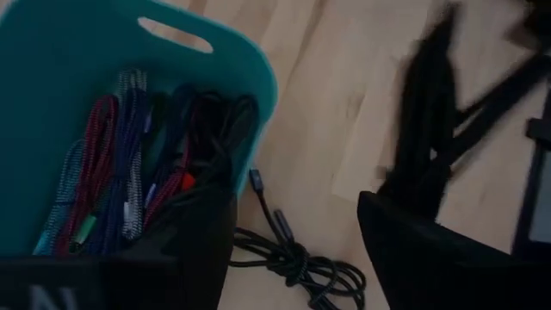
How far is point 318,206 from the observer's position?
0.32 meters

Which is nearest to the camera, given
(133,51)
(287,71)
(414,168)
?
(414,168)

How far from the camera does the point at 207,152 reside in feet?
0.87

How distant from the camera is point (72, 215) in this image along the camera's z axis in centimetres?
24.7

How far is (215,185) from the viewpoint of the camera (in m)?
0.24

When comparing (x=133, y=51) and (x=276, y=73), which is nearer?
(x=133, y=51)

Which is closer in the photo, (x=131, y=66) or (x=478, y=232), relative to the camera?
(x=131, y=66)

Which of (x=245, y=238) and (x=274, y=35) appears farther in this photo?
(x=274, y=35)

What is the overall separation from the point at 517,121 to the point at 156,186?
455 millimetres

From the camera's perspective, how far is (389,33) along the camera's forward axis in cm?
35.6

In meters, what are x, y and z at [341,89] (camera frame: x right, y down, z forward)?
(0.077, -0.082, 0.337)

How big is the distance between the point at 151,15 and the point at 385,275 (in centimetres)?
22.5

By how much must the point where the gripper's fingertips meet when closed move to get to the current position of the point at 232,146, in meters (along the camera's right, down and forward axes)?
(-0.050, -0.028, 0.138)

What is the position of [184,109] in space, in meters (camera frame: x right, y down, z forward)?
(-0.097, -0.050, 0.290)

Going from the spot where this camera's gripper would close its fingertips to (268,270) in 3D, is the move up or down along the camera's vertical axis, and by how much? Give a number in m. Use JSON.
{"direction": "down", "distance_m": 0.103}

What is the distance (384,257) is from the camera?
0.285ft

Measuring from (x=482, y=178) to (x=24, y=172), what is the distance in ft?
1.59

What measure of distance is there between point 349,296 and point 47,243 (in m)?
0.30

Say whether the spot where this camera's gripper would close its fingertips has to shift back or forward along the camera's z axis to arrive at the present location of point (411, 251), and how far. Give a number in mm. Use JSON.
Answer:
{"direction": "back", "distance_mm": 37}

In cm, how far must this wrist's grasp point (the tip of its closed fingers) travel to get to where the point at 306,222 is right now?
20.9

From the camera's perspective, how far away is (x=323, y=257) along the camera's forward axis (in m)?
0.29

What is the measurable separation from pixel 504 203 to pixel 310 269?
0.27m

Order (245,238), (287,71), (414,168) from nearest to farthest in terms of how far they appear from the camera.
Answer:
(414,168), (245,238), (287,71)

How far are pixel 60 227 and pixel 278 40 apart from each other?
29.5 cm

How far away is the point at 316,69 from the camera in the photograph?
13.23 inches

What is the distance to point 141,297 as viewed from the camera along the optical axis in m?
0.04

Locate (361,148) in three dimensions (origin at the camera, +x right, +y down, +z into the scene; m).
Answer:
(0.099, -0.011, 0.331)
